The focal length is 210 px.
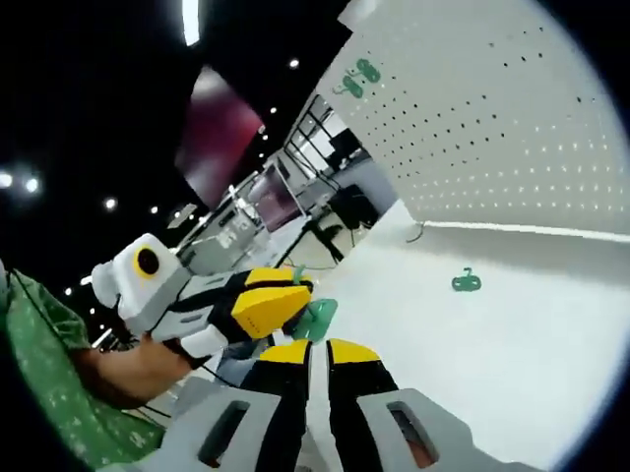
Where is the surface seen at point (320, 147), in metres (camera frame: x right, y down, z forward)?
(0.041, -2.398, 4.845)

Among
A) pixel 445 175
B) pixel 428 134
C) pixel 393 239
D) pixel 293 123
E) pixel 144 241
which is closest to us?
pixel 144 241

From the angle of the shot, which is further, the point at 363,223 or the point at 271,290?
the point at 363,223

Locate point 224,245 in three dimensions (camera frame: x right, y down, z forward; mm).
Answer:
(-2672, 61, 5505)

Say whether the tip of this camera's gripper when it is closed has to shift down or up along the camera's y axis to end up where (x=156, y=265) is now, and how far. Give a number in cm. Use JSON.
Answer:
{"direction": "up", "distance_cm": 3.6}

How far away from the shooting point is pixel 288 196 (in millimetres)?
716

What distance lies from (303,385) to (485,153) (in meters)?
0.305

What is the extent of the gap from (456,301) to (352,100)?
0.359 m

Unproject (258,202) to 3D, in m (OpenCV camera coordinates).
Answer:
(-0.274, -0.187, 0.906)

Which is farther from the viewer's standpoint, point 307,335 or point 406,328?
point 406,328

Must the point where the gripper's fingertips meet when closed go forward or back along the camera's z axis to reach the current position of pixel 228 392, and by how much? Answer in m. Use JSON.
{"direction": "back", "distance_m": 0.076}

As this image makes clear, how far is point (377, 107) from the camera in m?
0.275

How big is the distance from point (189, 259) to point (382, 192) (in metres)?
5.406

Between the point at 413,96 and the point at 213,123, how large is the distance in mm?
623

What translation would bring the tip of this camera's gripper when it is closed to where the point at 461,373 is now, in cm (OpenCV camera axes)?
(14.0, 8.3, 2.1)

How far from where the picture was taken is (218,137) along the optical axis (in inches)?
22.76

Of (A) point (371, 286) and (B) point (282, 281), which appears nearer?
(B) point (282, 281)

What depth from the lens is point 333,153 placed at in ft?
8.901

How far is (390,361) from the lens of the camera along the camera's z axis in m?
0.232

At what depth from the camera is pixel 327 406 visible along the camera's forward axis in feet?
0.745

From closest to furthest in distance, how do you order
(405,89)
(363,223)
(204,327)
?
(204,327) < (405,89) < (363,223)

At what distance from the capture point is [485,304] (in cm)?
18.6

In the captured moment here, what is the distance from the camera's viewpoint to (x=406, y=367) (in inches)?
8.16

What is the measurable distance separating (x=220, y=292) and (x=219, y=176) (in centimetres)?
70.9

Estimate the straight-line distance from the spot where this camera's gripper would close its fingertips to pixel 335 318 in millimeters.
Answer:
282

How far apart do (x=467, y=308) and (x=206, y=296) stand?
29.0 centimetres

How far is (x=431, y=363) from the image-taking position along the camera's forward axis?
7.37 inches
